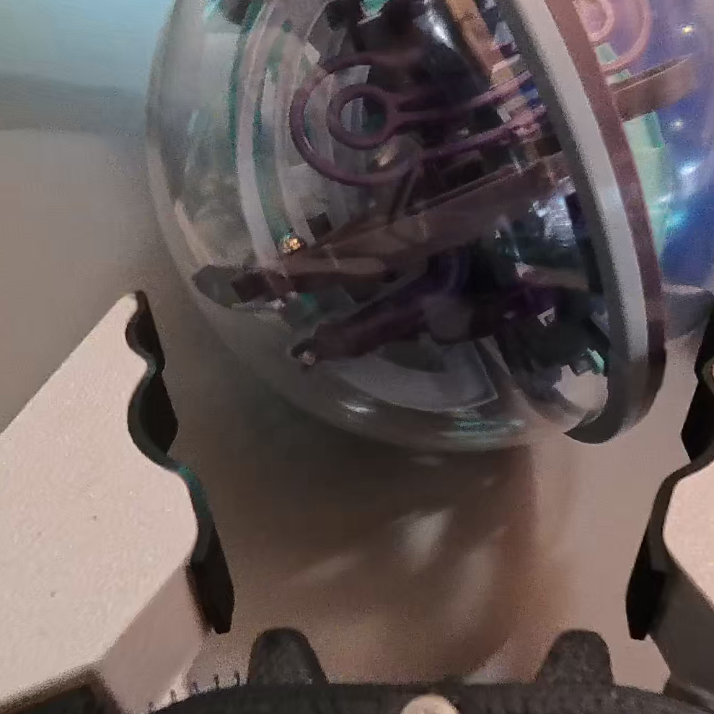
<question>How far is the point at column 444, row 456 away from the point at column 199, row 240? In inches, please.</question>
<answer>4.5 in</answer>
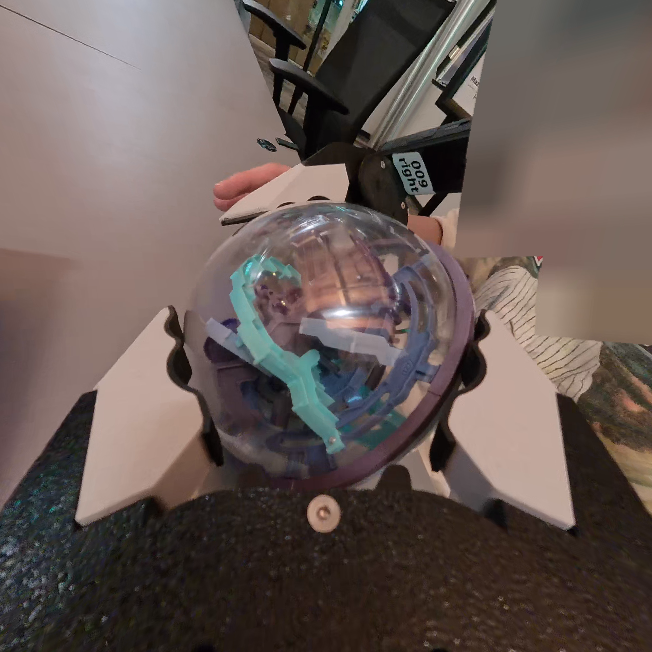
<question>How far is the point at column 425, row 197 away from the point at column 402, row 503? In inches, please.</question>
<answer>148.0 in</answer>
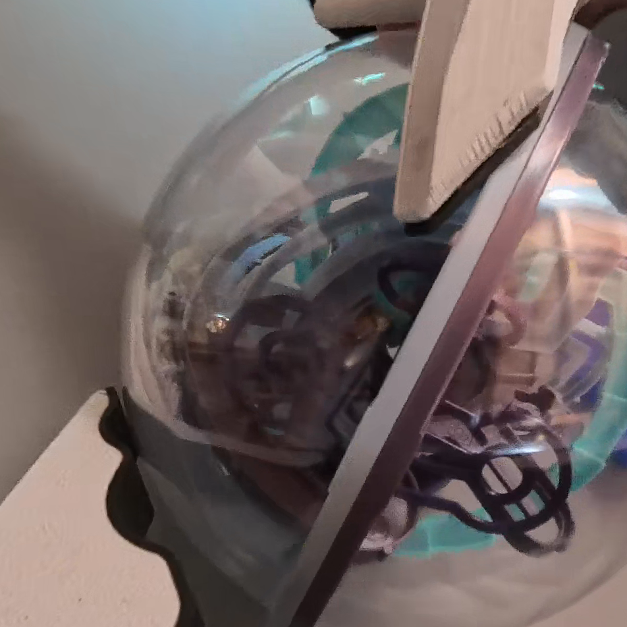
<question>How far is the point at column 36, row 355 away from the point at column 581, row 186? In inches, please.</question>
<answer>7.5 in</answer>
